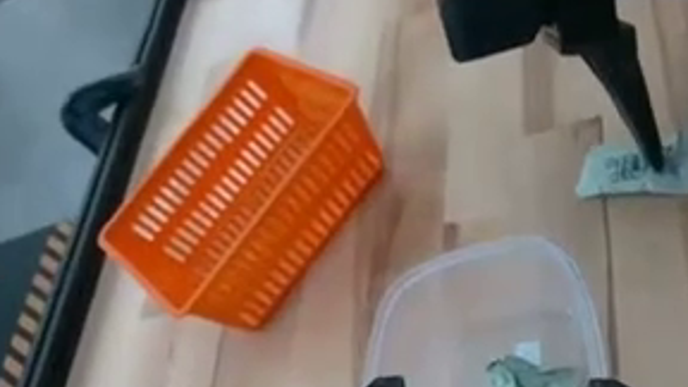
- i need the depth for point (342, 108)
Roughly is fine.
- 41cm
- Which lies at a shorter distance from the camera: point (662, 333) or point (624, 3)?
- point (662, 333)
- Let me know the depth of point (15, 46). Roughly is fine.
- 360cm
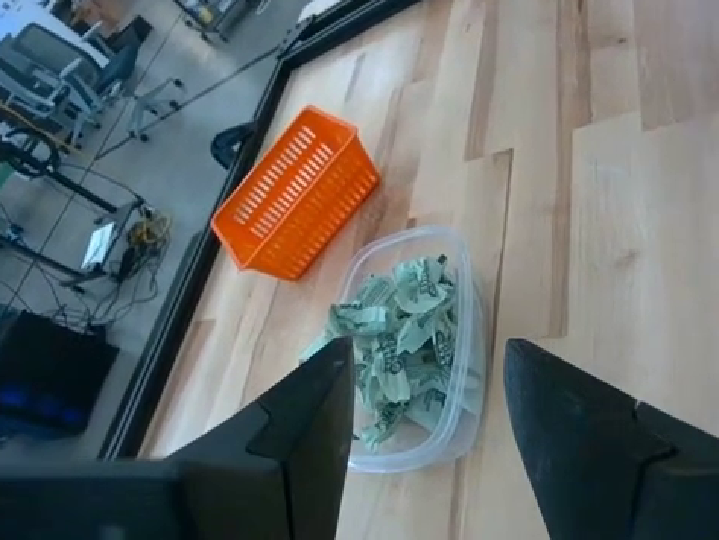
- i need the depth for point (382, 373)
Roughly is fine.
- 27cm
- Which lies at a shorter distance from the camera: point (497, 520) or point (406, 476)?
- point (497, 520)
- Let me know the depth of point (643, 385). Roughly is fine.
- 23cm
